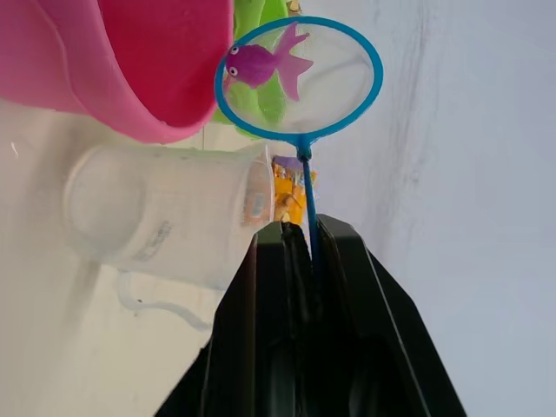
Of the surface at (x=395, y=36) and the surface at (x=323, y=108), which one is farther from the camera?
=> The surface at (x=395, y=36)
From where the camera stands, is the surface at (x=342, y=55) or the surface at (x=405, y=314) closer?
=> The surface at (x=405, y=314)
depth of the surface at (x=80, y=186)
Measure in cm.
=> Approx. 21.3 cm
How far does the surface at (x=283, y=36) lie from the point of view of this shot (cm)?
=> Approx. 17.6 cm
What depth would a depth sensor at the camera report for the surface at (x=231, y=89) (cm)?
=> Approx. 16.7 cm
